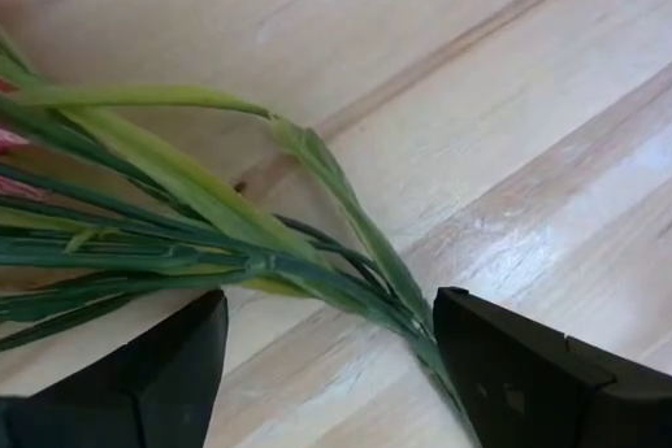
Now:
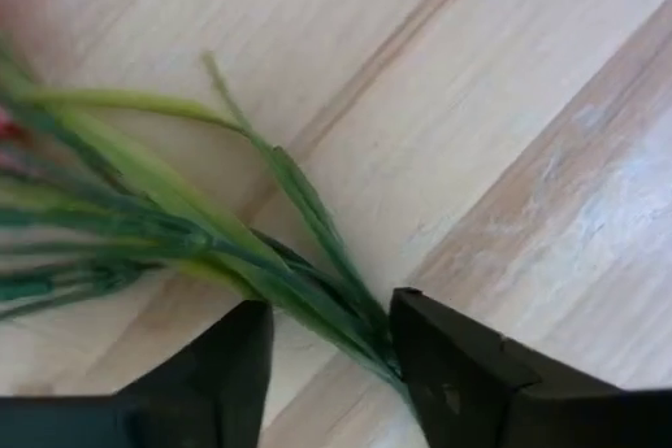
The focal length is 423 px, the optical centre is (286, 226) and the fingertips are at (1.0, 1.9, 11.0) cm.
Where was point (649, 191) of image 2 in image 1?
[582, 224]
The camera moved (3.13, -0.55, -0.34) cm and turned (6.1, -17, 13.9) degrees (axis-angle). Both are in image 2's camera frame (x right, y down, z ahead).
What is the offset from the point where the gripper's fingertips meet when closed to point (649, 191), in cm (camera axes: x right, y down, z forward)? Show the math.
Same point in image 1: (582, 224)
Lens distortion: small
Corrected for the turn = (582, 224) rotated by (-6.1, 17, -13.9) degrees = (816, 163)
Shift in x = 816 - 649 = 167 px
Pixels from centre = 816 - 286 = 530 px
Depth = (focal length · move right - pixels from centre · move ahead) / shift = (423 · 3.13 - 530 · (-0.34)) / 167 = (1323.99 - (-180.2)) / 167 = 1504.19 / 167 = 9.0 cm
Right of the camera = (x - centre x) · depth / focal length = (649 - 286) · 9.0 / 423 = 7.7 cm
Down from the camera = (y - centre y) · depth / focal length = (191 - 226) · 9.0 / 423 = -0.7 cm
Offset = (right, down, depth) - fingertips = (7.7, -0.7, 9.0) - (1.0, 1.9, 11.0) = (6.7, -2.6, -2.0) cm
Would the fingertips close on that exact spot? no
